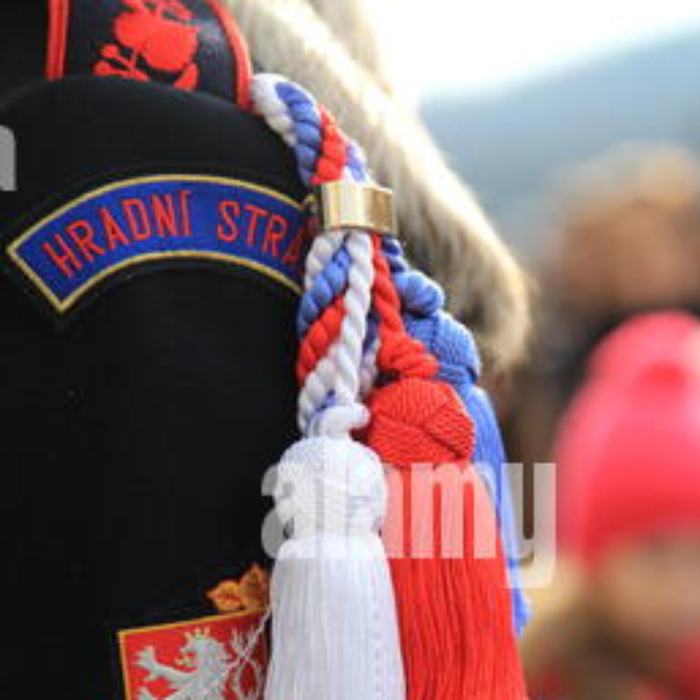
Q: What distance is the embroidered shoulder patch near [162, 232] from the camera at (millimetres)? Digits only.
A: 607
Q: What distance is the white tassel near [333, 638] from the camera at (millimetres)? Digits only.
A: 603
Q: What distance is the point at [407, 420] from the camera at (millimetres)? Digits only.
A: 619
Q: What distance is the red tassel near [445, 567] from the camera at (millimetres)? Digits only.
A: 623
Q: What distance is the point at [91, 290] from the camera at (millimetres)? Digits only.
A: 603
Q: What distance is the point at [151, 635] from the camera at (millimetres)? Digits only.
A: 606
